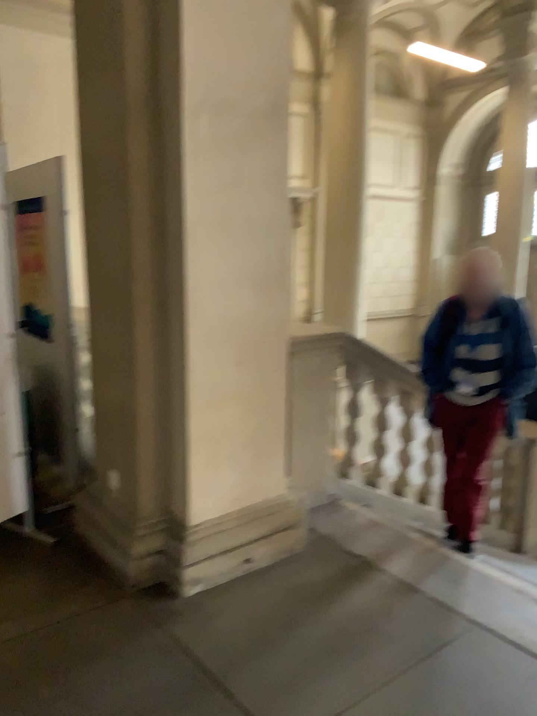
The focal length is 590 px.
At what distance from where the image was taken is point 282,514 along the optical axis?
113 inches

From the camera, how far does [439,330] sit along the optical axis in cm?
318

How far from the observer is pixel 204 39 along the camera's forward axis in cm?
231

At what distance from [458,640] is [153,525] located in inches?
52.8

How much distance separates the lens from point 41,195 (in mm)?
3434

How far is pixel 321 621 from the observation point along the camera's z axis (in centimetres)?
237

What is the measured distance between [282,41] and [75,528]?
2.53 metres

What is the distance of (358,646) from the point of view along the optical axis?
2.22 m

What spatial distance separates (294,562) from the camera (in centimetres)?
281

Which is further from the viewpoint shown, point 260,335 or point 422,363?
point 422,363

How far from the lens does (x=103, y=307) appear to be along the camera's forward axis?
2.71 m

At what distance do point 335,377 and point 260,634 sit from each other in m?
1.56

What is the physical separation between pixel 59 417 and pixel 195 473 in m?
1.53

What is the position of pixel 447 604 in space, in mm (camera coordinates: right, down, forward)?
(743, 1036, 2473)

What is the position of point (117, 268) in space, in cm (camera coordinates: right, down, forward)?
(-65, -38, 255)

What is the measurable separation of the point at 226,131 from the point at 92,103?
2.12ft

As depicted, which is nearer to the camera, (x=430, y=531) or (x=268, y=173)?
(x=268, y=173)

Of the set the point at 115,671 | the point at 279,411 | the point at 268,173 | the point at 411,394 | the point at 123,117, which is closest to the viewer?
the point at 115,671

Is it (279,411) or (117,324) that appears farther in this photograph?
(279,411)

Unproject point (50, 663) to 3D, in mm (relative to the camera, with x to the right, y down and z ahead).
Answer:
(-787, 1102, 2127)

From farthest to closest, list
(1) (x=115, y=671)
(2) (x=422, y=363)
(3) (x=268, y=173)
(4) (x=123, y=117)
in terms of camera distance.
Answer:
(2) (x=422, y=363) → (3) (x=268, y=173) → (4) (x=123, y=117) → (1) (x=115, y=671)

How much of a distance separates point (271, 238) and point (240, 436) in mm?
906

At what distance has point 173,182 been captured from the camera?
7.99 feet
